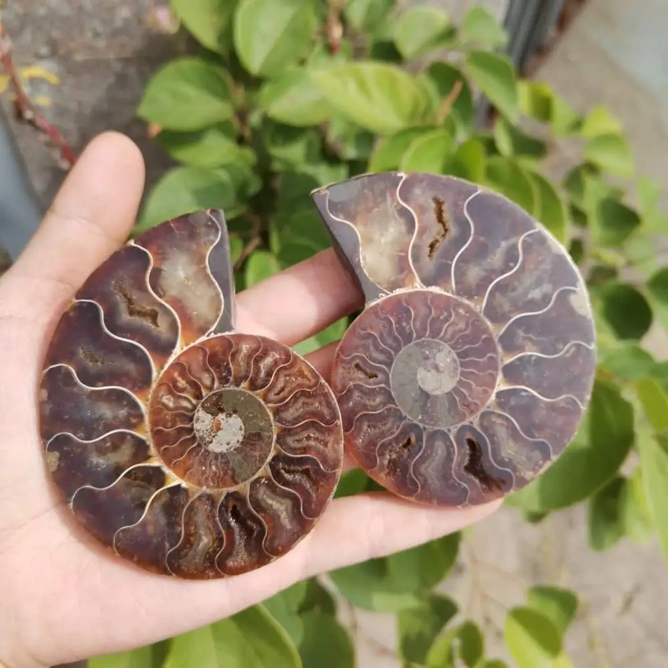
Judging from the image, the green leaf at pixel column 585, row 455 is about 4.6 cm long.
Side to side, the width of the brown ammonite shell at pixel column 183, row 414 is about 8.6 cm.
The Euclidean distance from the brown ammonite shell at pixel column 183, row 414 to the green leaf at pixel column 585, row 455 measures 13.1 cm.
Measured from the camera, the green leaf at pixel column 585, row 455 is 32.0 cm away.
